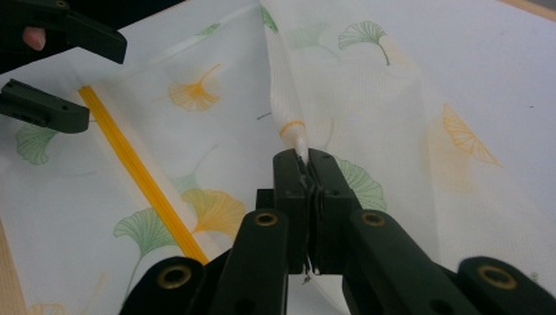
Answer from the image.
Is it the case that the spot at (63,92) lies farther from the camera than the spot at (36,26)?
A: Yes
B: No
A
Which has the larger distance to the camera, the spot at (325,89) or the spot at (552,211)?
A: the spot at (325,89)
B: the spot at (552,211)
A
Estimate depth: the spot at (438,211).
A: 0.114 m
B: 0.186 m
B
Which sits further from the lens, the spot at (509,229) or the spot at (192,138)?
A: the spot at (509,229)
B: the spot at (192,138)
B
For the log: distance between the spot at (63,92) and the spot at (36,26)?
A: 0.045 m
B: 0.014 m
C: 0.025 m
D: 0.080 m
D
